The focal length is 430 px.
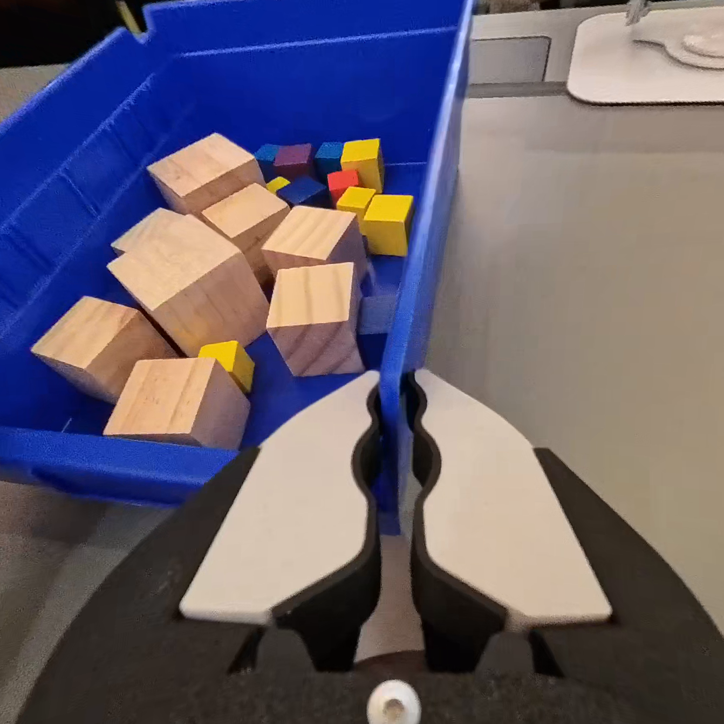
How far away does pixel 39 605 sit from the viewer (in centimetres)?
18.8

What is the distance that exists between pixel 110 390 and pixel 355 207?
168 mm

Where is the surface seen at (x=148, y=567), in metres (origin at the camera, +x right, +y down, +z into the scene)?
(-0.033, 0.033, 0.069)

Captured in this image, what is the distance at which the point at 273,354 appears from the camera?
24.5 cm

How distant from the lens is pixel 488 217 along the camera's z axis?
0.288m

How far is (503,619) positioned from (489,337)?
0.183 metres

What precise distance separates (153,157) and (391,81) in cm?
16.1

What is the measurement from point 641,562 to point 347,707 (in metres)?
0.051

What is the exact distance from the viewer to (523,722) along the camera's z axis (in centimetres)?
4.3

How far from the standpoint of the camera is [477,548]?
0.068 metres

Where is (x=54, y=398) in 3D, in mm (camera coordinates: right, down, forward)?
(-156, 21, 237)

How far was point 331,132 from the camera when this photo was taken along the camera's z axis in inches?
13.21

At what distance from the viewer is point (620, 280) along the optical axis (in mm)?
233

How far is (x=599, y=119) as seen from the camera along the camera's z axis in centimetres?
33.4

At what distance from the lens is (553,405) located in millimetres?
195

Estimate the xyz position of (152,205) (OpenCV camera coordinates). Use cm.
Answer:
(-13.2, -9.8, 30.7)

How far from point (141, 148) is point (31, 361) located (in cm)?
15.3
